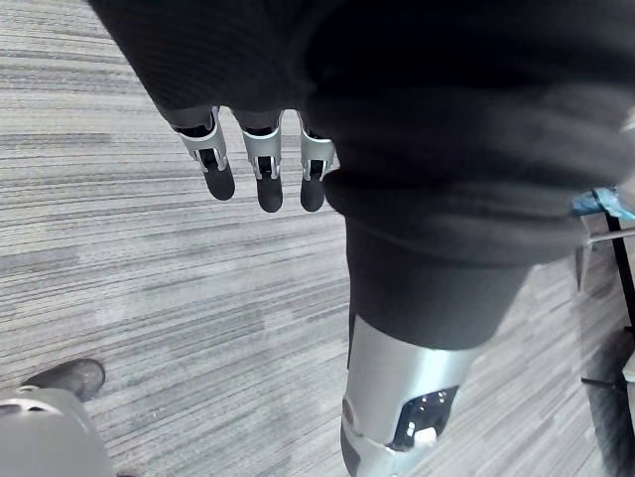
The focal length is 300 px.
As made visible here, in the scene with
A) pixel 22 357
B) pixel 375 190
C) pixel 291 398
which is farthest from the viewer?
pixel 291 398

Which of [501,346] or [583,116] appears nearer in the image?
[583,116]

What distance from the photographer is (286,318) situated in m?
0.641

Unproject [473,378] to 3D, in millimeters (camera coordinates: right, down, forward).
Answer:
(463, 414, 950)

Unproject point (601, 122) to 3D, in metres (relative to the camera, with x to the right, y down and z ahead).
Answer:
(0.041, -0.019, 0.045)

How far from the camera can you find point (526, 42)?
0.040m

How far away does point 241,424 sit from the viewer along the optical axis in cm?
57.8

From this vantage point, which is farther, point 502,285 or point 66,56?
point 66,56

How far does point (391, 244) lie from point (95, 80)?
0.666m

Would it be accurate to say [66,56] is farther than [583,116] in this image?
Yes

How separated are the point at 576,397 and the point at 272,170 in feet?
5.694

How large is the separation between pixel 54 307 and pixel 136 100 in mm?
371

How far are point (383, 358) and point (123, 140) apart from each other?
2.021ft

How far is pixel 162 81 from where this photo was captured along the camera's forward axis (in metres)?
0.075

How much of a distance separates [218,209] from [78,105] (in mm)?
271

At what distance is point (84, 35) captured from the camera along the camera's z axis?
1.669 feet

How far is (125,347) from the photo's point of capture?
500 millimetres

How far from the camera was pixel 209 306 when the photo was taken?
56.9cm

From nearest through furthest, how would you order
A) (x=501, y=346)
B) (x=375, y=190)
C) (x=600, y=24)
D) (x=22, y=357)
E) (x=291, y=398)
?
(x=600, y=24) < (x=375, y=190) < (x=22, y=357) < (x=291, y=398) < (x=501, y=346)

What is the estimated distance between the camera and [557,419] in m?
1.188

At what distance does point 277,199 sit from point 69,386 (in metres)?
0.457

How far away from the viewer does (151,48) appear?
6.5 centimetres

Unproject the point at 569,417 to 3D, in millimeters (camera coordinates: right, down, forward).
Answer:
(1002, 709, 1239)
